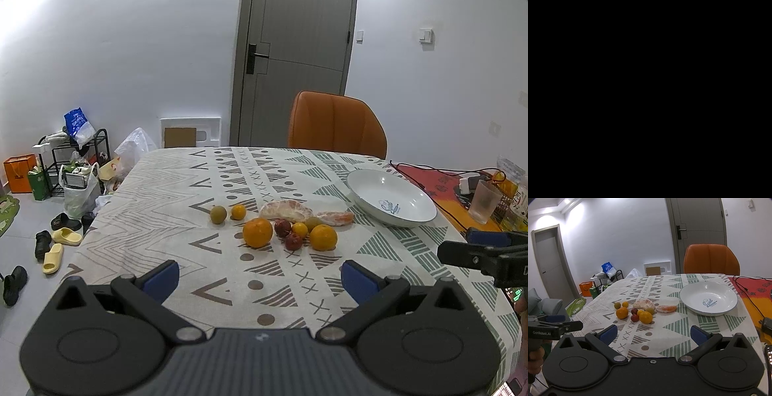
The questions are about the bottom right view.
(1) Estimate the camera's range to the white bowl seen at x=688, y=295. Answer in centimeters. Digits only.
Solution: 40.1
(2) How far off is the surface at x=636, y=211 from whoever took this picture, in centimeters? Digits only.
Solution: 142.8
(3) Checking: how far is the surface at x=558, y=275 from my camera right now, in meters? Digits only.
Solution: 1.936
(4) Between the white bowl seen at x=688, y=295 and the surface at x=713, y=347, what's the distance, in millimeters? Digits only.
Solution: 347
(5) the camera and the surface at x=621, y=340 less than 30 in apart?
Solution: Yes
